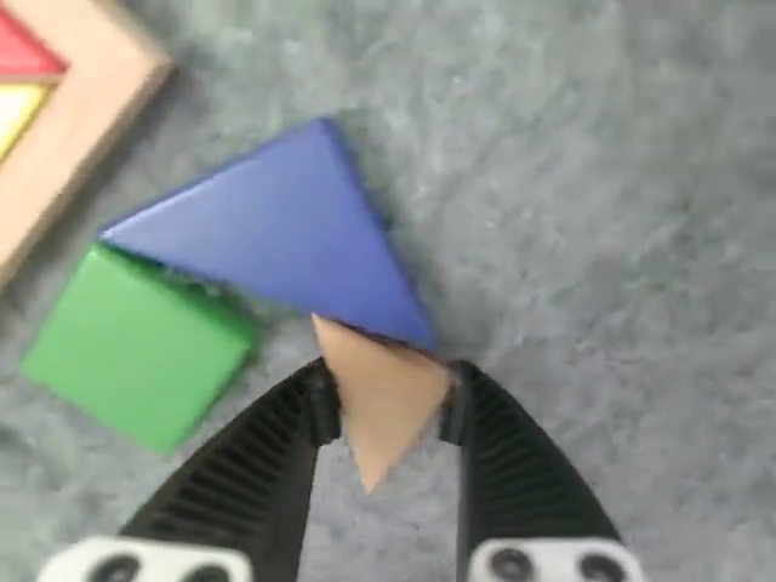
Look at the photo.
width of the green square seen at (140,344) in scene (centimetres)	4
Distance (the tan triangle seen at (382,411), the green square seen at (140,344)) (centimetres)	5
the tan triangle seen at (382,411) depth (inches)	5
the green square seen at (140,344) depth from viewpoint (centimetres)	11
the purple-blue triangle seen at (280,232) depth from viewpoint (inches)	4
